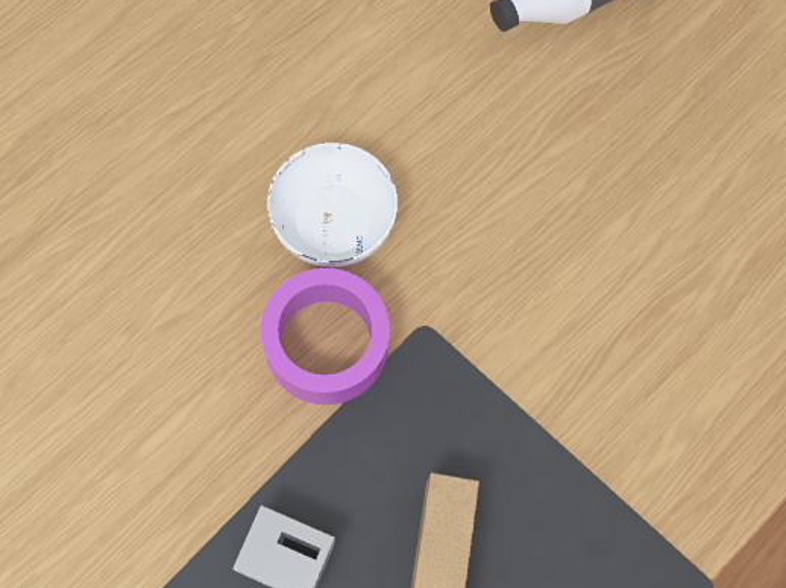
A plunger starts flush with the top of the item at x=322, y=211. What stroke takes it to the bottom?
0.040 m
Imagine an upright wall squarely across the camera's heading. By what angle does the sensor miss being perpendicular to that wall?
18°
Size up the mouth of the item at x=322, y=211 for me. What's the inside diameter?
0.107 m
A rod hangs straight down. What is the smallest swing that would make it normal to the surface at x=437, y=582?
0°
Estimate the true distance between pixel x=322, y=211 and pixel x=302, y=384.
0.174 m
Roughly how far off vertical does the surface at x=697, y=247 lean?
90°
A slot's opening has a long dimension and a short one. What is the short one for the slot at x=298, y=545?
0.010 m
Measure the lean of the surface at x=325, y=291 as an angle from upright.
1°
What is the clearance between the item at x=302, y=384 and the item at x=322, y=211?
0.007 m
